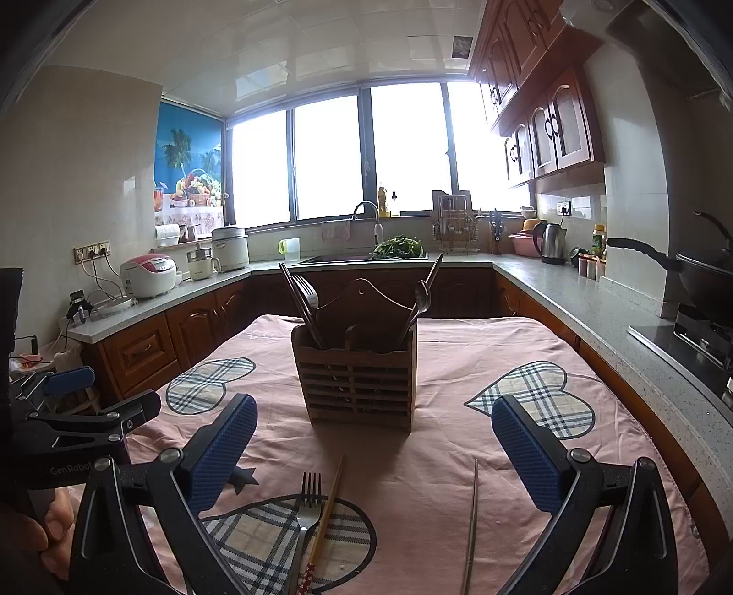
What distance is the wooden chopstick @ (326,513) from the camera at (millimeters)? 221 mm
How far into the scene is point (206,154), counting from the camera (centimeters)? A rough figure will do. 189 cm
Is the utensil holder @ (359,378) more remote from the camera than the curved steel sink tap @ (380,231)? no
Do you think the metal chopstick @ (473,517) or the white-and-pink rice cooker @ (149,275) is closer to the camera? the metal chopstick
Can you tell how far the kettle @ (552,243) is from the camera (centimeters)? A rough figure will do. 129 cm
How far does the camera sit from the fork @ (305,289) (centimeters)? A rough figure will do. 38 cm
